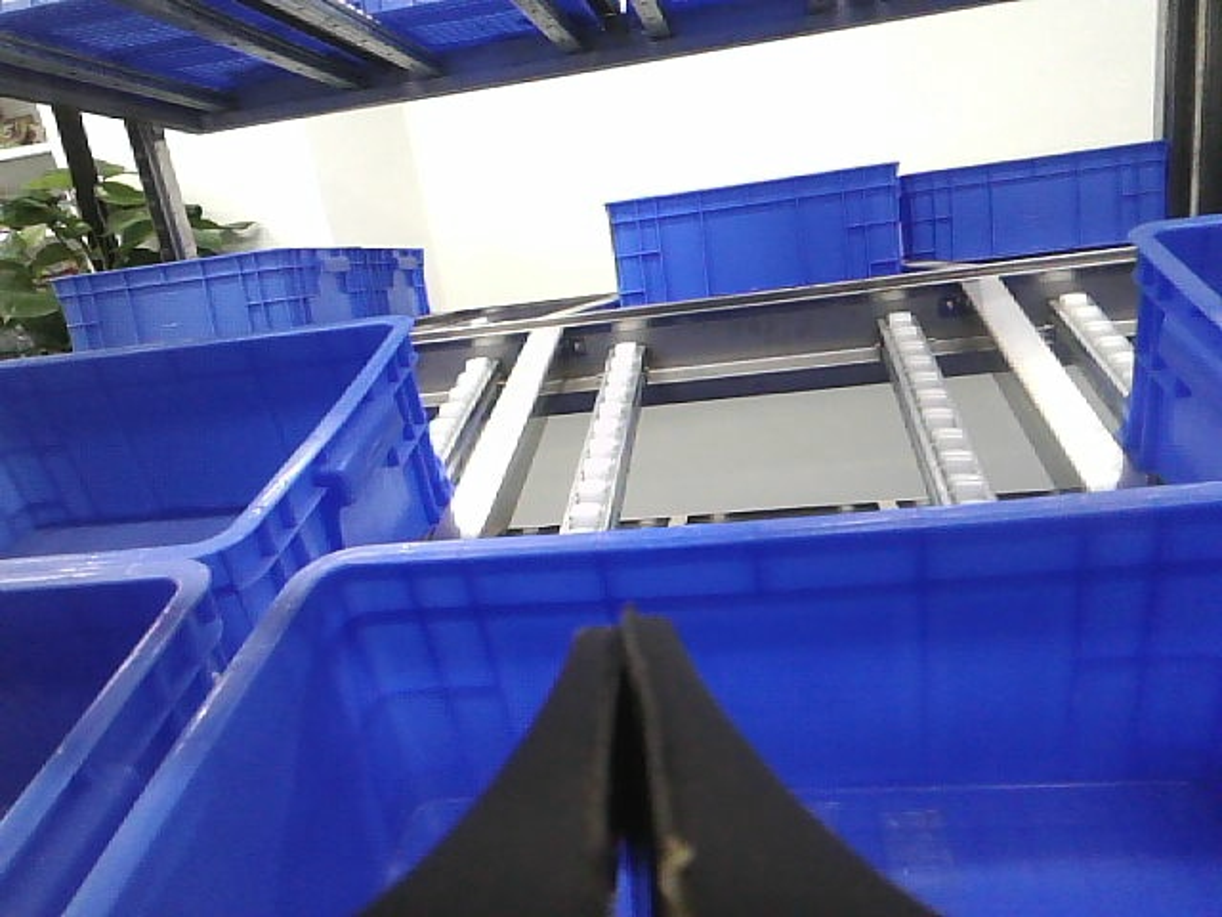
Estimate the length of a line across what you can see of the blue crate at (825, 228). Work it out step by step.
True size: about 42.4 cm
Edges: (616, 256), (898, 217)
Size in pixels = sqrt((898 - 616)^2 + (256 - 217)^2) = 285 px
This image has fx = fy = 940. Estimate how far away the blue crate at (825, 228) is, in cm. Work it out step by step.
Distance from the camera = focal length * true size / size in pixels = 940 * 42.4 / 285 = 139.8 cm
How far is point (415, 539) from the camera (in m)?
0.72
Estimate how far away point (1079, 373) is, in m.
0.92
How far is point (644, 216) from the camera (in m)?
1.45
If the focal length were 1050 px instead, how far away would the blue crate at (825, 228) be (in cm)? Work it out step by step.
Distance from the camera = focal length * true size / size in pixels = 1050 * 42.4 / 285 = 156.2 cm
